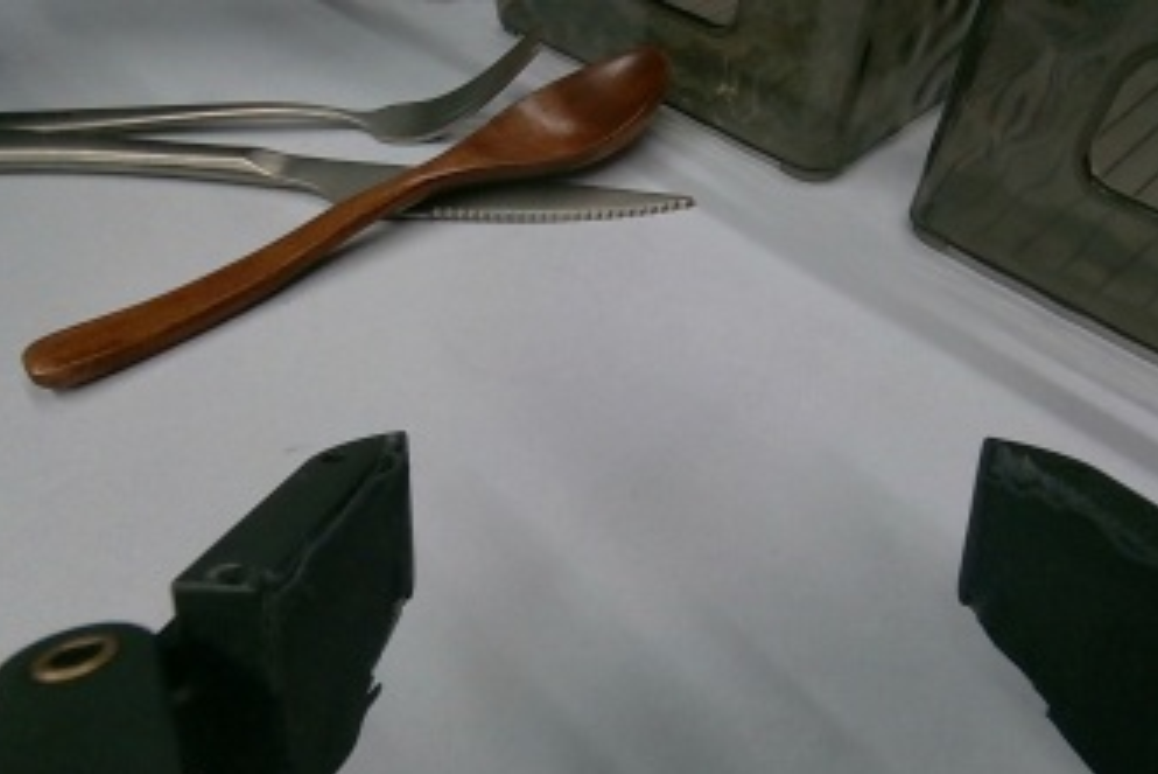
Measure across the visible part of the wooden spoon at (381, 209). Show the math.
True span ≈ 17.8 cm
Opposite edges: (30, 369), (667, 80)
Span in the image = √((667 - 30)² + (369 - 80)²) = 699 px
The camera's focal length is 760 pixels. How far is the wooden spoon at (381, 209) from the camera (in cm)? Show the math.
Depth = focal length · true span / span in the image = 760 · 17.8 / 699 = 19.4 cm
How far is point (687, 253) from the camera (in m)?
0.20
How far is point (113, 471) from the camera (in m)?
0.16
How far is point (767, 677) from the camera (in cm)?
12.7
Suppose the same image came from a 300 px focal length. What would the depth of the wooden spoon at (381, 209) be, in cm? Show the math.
Depth = focal length · true span / span in the image = 300 · 17.8 / 699 = 7.6 cm
